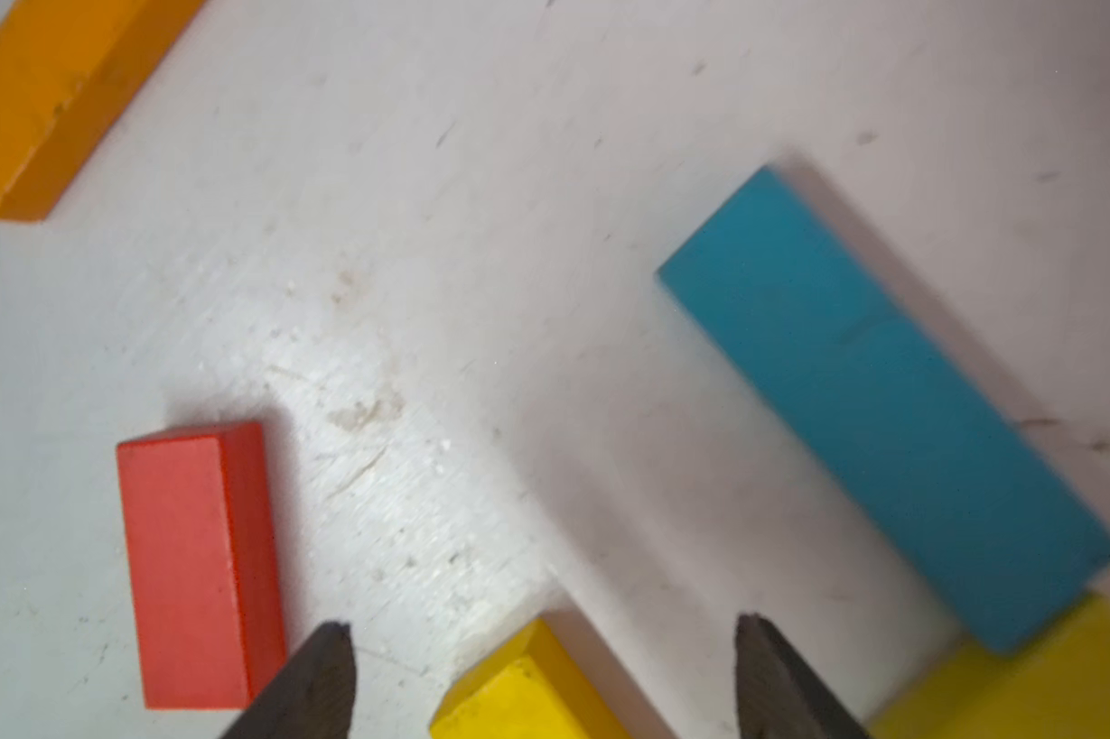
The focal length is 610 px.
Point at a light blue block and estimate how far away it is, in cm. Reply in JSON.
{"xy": [865, 389], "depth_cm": 11.4}
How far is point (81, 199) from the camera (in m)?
0.16
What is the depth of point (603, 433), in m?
0.14
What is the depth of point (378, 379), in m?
0.14
